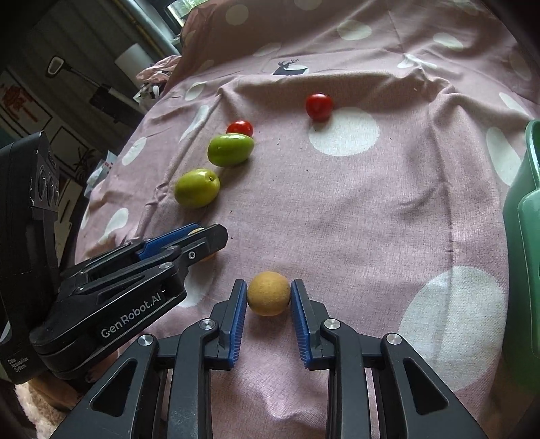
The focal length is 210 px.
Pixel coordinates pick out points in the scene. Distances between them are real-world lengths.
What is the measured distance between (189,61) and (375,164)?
0.59 m

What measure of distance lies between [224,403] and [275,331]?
0.06 m

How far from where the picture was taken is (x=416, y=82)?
0.414 feet

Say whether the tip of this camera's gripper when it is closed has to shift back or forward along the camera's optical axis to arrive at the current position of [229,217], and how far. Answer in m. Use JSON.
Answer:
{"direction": "forward", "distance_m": 0.042}

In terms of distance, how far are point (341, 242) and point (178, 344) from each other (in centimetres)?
10.9

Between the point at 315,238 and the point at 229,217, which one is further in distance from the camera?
the point at 229,217

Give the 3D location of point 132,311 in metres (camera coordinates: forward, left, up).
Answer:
(0.064, 0.053, -0.031)

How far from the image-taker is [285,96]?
0.20m

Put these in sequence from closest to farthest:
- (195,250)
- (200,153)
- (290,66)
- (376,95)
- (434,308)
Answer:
1. (434,308)
2. (195,250)
3. (376,95)
4. (200,153)
5. (290,66)

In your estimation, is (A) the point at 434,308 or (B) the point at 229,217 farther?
(B) the point at 229,217

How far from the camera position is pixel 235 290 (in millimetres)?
106

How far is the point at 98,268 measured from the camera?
0.10 m

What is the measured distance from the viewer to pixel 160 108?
36.6 cm

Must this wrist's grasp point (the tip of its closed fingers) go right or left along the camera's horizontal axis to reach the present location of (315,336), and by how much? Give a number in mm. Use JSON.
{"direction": "right", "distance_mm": 17}

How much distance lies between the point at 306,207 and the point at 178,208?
0.405 ft

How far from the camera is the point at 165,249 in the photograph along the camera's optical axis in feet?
0.36

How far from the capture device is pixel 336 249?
0.13 m

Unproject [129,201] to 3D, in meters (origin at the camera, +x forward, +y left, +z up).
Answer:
(0.252, 0.204, 0.044)

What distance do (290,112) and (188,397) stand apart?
0.24 m

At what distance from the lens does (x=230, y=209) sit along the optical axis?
17.5 centimetres

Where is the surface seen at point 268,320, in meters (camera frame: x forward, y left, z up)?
(0.124, 0.000, -0.056)

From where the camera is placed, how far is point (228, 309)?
0.09m

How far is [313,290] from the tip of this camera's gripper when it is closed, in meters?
0.03

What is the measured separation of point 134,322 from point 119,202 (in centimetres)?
28.0

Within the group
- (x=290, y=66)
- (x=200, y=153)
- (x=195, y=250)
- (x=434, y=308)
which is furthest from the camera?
(x=290, y=66)

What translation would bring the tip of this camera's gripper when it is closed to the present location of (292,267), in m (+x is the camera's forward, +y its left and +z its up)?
(0.005, -0.014, 0.013)

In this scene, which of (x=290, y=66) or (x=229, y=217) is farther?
(x=290, y=66)
